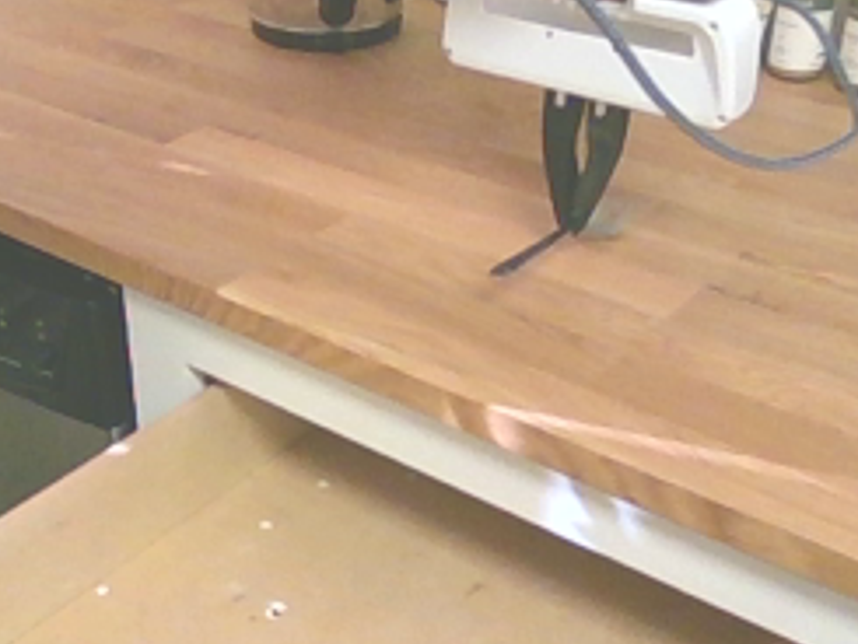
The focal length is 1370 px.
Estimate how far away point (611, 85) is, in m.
0.822
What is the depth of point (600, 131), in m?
0.848
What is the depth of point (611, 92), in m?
0.824
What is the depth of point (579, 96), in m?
0.847
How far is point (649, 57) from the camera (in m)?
0.799
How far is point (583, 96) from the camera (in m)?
0.851
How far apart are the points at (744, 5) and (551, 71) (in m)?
0.123
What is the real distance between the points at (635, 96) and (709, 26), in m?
0.067
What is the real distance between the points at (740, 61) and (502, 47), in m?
0.154
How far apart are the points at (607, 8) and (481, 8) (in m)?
0.087
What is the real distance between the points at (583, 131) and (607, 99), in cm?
2.8
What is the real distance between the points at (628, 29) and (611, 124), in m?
0.062
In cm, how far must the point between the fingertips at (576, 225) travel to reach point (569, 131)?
7.0
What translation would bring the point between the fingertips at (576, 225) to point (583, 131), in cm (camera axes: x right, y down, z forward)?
-0.4, -5.5, -4.6
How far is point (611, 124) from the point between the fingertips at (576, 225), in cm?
8.3
